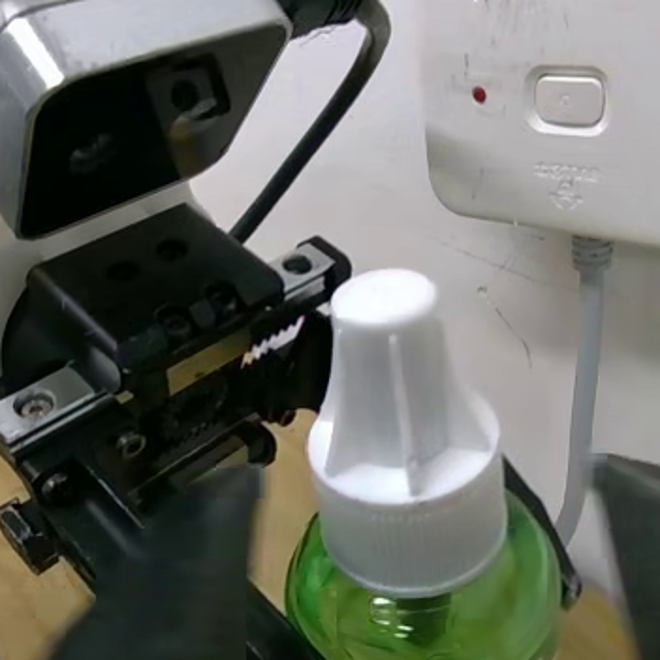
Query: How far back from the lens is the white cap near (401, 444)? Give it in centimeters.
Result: 8.8
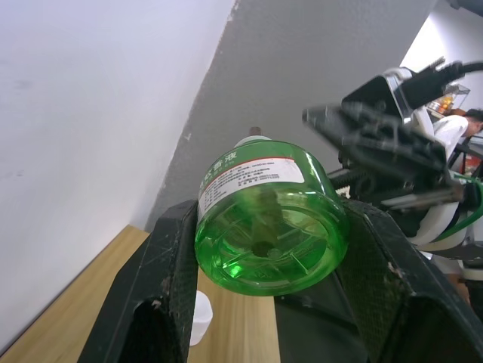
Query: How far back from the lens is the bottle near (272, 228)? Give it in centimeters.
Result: 8.0
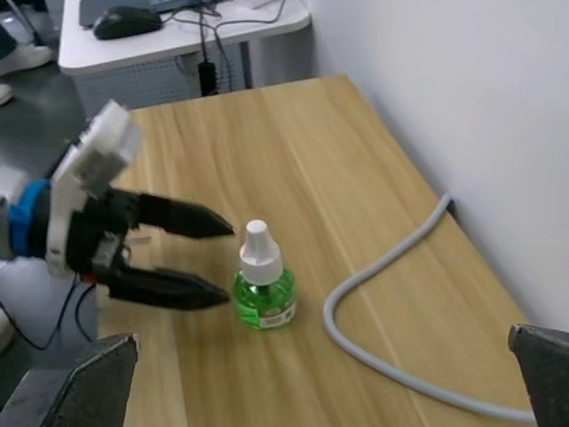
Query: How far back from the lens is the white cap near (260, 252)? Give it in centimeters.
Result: 35.3
